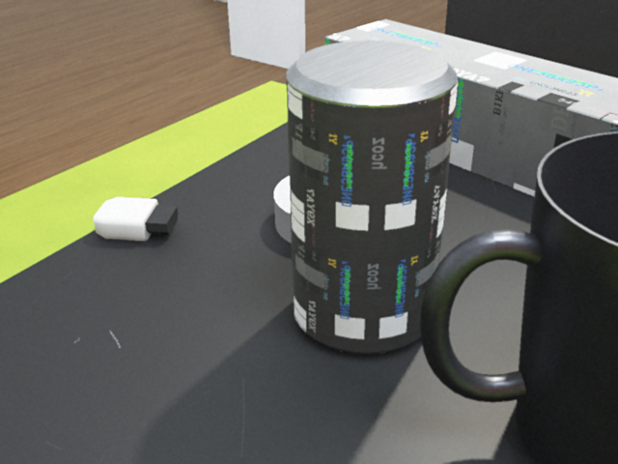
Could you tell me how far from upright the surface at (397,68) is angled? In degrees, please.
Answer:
90
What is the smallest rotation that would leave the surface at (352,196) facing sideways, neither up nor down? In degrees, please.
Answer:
0
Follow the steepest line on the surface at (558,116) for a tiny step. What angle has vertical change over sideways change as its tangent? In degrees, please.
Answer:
90
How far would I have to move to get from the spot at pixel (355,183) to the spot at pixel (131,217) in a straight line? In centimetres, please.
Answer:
17.0
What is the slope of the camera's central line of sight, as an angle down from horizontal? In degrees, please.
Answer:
32
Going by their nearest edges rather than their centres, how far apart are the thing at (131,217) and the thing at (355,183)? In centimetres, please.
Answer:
8.9
